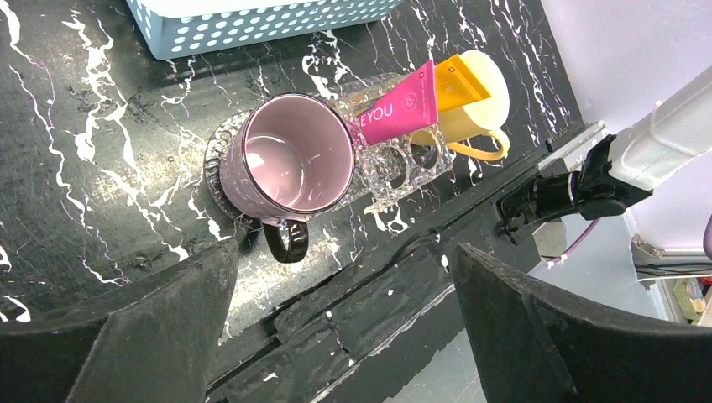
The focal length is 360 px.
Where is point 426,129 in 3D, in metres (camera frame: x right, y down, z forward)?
(0.072, -0.070, 0.337)

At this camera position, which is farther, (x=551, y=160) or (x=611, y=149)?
(x=551, y=160)

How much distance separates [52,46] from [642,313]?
96.6 centimetres

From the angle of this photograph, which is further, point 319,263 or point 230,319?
point 319,263

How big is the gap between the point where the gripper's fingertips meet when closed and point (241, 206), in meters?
0.171

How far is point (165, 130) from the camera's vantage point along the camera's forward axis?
29.8 cm

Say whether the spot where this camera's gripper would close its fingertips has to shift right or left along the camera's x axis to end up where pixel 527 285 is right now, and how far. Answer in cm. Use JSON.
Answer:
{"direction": "right", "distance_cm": 4.9}

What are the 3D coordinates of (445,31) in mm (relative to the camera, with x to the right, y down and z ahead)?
(134, -242, 502)

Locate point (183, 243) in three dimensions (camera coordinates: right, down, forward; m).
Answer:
(-0.135, 0.031, 0.294)

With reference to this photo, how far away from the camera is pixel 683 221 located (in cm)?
66.8

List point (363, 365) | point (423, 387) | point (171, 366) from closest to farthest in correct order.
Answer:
point (171, 366) < point (363, 365) < point (423, 387)

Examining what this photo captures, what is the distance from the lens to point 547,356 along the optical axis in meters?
0.078

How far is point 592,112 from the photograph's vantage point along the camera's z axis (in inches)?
27.91

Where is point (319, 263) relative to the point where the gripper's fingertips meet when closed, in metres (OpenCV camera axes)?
(-0.027, 0.039, 0.207)

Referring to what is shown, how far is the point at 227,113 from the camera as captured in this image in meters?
0.327

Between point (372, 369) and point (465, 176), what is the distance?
0.270 meters

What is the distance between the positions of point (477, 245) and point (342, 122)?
293 millimetres

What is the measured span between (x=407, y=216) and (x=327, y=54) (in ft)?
0.657

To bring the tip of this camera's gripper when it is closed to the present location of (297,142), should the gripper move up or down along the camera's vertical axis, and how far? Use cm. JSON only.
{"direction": "up", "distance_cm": 7.4}

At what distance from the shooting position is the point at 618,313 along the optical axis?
7.7cm

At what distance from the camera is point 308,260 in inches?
13.76

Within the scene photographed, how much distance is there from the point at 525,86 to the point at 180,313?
63.7 centimetres

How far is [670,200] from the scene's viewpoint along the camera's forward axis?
0.670 meters

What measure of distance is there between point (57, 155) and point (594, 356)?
32.6cm

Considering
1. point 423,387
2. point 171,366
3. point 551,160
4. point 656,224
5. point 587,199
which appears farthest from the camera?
point 656,224

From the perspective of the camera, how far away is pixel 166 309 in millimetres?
91
